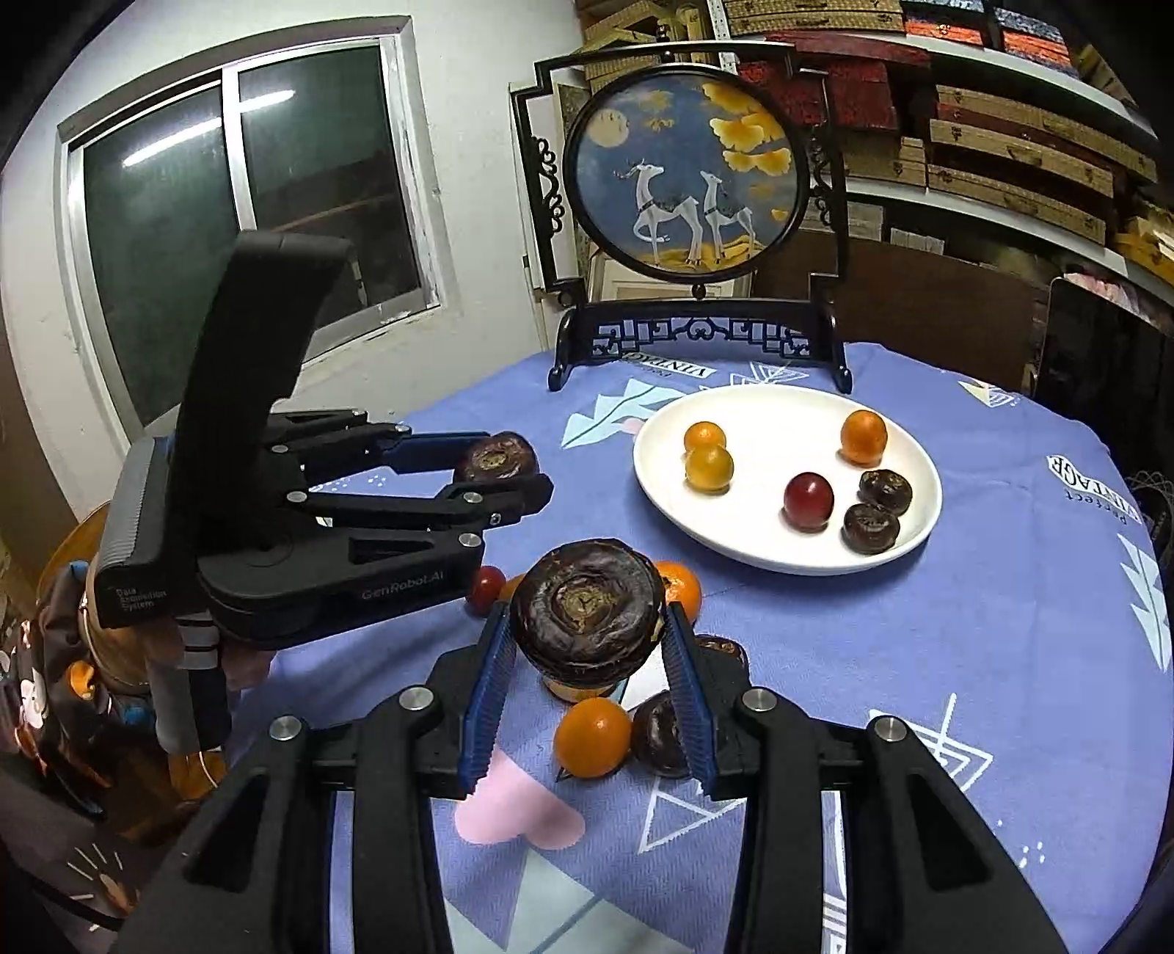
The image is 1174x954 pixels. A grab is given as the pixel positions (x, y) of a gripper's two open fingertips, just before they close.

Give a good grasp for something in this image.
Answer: [[777, 498], [841, 529]]

